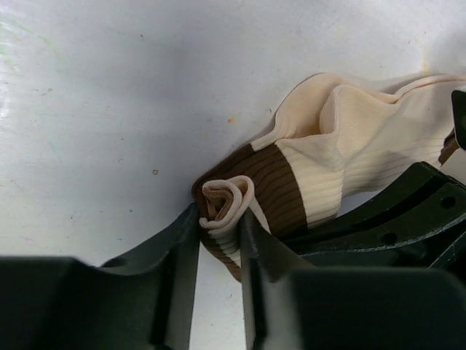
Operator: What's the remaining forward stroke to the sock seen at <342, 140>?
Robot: It's 3.5 cm.
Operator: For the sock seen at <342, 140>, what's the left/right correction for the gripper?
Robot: Should be 6.7 cm right.
